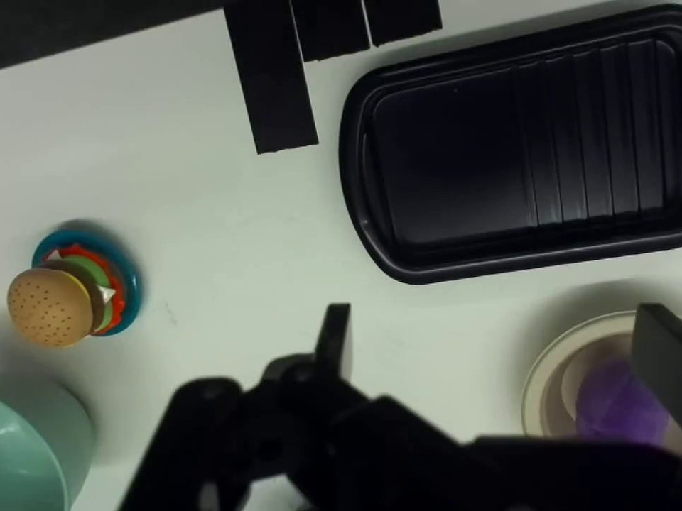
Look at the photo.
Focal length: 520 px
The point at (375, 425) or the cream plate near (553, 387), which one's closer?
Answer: the point at (375, 425)
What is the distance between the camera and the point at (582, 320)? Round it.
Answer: about 39 centimeters
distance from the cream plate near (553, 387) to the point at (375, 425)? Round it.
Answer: about 34 centimeters
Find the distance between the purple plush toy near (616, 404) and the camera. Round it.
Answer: about 34 centimeters
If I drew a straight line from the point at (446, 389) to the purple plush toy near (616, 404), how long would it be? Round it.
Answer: about 14 centimeters
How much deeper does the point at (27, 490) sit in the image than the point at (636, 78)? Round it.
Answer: about 17 centimeters
